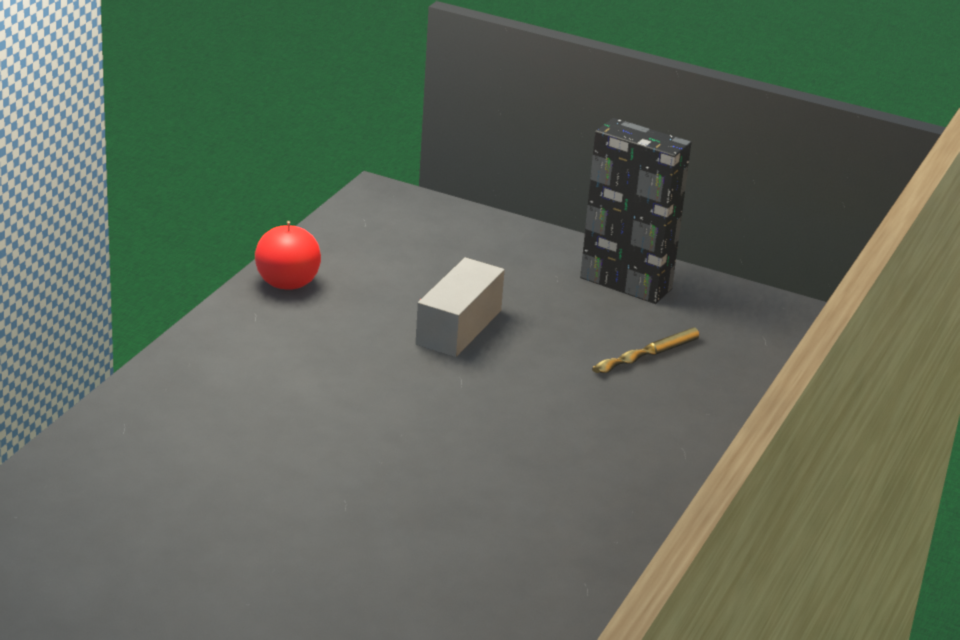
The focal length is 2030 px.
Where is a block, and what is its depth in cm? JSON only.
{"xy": [459, 307], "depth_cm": 191.3}
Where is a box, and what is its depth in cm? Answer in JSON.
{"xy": [634, 209], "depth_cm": 199.9}
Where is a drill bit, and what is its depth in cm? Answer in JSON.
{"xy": [648, 349], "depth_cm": 194.4}
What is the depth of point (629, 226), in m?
2.011
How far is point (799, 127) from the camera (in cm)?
217.3
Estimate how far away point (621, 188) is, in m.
1.996
